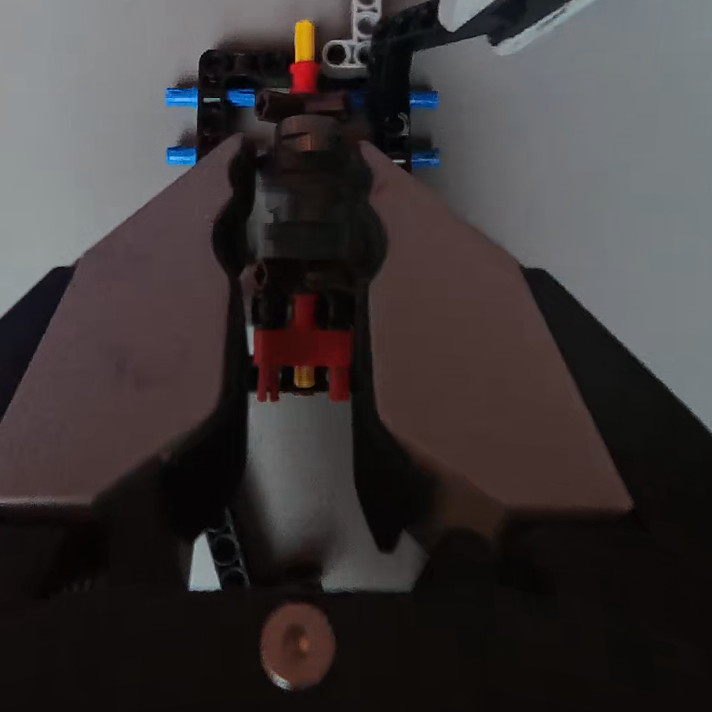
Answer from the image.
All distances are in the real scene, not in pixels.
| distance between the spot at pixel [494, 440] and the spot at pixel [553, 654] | 0.023 m |
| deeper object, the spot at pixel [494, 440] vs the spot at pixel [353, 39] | the spot at pixel [353, 39] |
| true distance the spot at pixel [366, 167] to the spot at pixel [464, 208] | 0.063 m |
